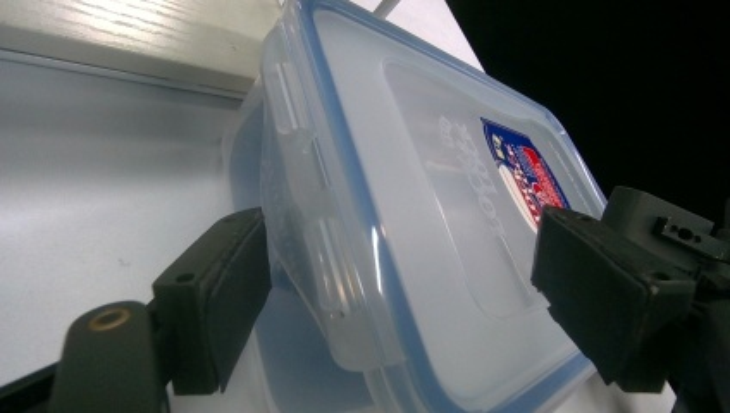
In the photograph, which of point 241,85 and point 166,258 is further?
point 241,85

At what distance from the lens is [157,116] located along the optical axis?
13.3 centimetres

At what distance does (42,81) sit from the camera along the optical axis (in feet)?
0.37

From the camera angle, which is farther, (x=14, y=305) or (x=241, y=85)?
(x=241, y=85)

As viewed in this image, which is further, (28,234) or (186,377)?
(28,234)

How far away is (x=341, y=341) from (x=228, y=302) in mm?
26

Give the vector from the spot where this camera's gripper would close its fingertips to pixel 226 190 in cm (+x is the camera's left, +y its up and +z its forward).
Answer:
(5.8, 1.3, 1.7)

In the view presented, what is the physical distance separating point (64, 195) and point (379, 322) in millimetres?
94

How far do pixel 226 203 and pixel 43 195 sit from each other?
0.05 metres

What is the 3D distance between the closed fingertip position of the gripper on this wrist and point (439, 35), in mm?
331

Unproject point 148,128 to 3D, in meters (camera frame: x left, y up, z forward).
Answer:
(0.075, 0.027, 0.129)

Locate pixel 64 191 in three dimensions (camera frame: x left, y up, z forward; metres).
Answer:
(0.084, 0.004, 0.104)

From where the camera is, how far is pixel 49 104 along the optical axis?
111 mm

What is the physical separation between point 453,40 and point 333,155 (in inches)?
14.48

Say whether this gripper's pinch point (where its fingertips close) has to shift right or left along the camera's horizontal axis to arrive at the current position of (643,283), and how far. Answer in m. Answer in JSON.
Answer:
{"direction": "right", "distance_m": 0.036}

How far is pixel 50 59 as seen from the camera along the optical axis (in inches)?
4.41

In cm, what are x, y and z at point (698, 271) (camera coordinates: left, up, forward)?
(-13.8, -2.7, 15.4)

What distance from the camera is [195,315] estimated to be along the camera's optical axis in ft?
0.20

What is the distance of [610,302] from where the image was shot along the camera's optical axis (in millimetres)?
68

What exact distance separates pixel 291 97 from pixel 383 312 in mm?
57

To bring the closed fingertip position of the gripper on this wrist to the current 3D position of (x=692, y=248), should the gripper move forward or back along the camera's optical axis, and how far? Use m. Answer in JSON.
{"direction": "forward", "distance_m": 0.041}

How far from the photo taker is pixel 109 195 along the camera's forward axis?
11.1cm

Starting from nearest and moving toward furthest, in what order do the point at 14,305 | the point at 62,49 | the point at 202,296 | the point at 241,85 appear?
the point at 202,296, the point at 14,305, the point at 62,49, the point at 241,85

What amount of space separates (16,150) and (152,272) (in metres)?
0.05

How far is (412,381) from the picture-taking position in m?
0.08

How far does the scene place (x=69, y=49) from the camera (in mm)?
112

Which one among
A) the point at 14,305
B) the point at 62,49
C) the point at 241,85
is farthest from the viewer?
the point at 241,85
